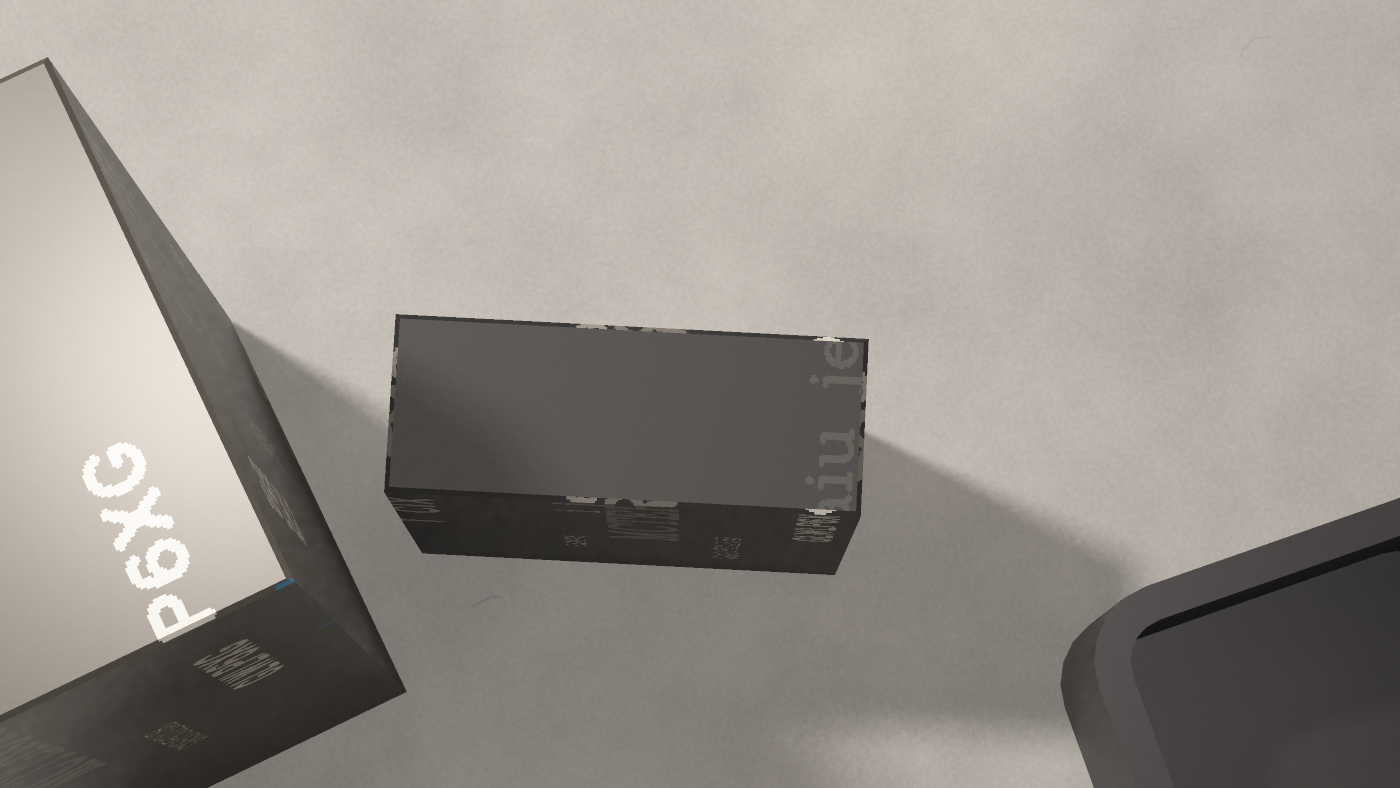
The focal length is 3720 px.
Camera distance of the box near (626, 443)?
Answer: 58.5 cm
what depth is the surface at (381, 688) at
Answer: 64.5 cm
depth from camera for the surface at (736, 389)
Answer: 58.6 cm
